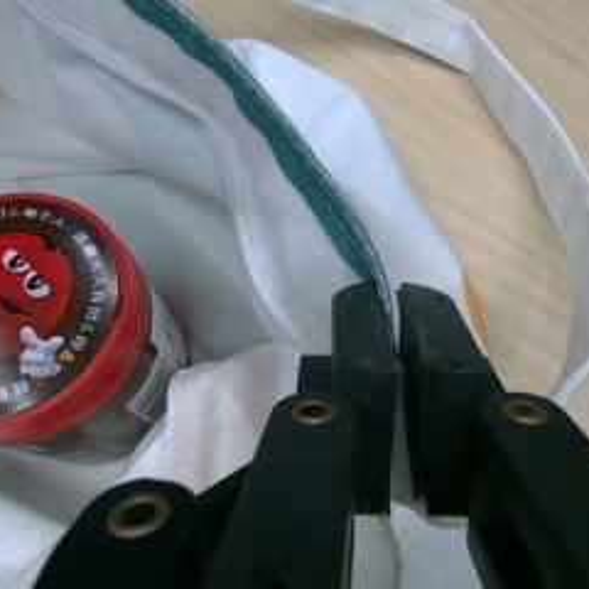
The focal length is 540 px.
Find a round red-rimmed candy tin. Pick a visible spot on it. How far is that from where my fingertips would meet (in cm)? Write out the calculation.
Where the fingertips would meet: at (382, 325), depth ≈ 11.2 cm
Round red-rimmed candy tin: at (20, 347), depth ≈ 12.6 cm
Ahead = object depth - fingertip depth = 12.6 - 11.2 = 1.4 cm
Right of the fingertips ≈ -8.5 cm
Down from the fingertips ≈ 0.6 cm
Distance = √(ahead² + right² + down²) = √(1.4² + (-8.5)² + 0.6²) = 8.6 cm
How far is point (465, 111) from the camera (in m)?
0.264
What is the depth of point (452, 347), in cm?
8.2
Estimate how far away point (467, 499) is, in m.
0.079
